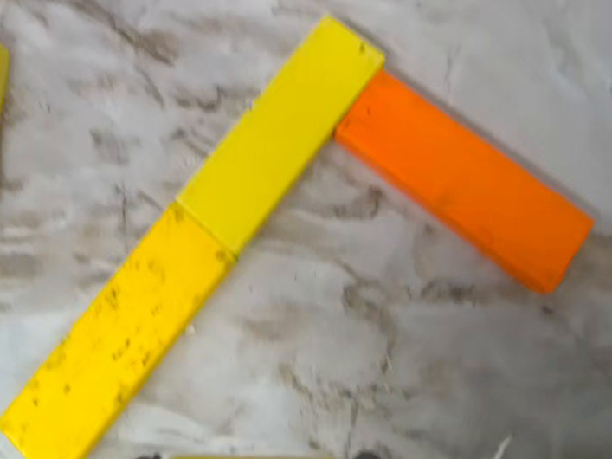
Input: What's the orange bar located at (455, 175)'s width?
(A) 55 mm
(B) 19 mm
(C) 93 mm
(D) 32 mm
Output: (D)
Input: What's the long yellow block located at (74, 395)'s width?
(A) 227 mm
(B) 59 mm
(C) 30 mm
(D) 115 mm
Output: (C)
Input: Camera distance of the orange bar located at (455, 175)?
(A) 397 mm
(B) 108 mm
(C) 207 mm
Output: (C)
